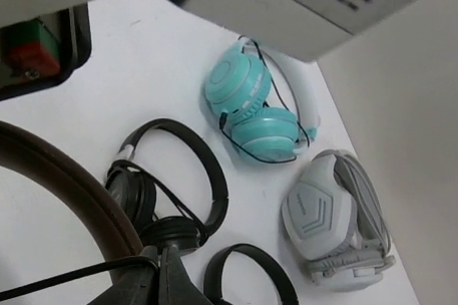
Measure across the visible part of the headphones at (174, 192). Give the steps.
Physical size ≈ 14.1 cm
Endpoints: (133, 132), (206, 240)
Size in pixels = sqrt((206 - 133)^2 + (240 - 132)^2) = 130 px
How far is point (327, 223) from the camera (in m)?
0.49
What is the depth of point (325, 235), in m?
0.49
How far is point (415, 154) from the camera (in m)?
0.61
